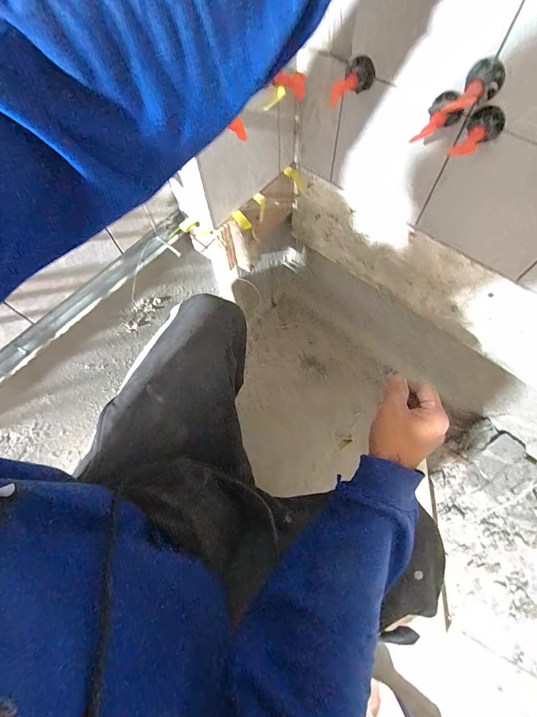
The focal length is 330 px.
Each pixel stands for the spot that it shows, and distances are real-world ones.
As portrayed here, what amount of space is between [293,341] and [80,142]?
70.1 cm

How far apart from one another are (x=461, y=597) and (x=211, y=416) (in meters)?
0.59

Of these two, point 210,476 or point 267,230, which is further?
point 267,230

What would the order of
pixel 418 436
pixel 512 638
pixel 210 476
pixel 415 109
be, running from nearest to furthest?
pixel 418 436, pixel 415 109, pixel 210 476, pixel 512 638

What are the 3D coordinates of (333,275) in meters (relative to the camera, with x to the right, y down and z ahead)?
(0.151, -0.193, 0.764)

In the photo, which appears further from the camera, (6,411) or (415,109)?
(6,411)

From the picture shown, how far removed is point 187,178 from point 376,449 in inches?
16.97

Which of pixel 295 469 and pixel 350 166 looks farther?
pixel 295 469

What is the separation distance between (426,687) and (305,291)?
78.2cm

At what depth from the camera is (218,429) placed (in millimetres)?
493

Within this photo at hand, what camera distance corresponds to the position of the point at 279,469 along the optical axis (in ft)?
2.59

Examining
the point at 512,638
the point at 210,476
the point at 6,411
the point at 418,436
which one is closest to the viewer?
the point at 418,436

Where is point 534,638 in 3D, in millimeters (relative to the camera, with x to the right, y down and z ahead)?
(472, 496, 584)

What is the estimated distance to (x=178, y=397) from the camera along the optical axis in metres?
0.48

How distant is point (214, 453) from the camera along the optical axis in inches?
18.91

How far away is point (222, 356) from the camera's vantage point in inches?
19.48

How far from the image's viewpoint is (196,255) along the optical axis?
2.113 feet

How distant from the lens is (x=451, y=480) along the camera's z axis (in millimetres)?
705

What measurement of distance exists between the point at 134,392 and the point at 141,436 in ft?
0.21

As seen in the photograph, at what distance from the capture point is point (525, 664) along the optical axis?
0.57 meters

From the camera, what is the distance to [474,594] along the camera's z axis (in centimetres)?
61.8

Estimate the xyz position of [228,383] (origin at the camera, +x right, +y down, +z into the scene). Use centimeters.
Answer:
(-6.1, 3.8, 50.3)

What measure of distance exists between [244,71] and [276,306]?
0.63m
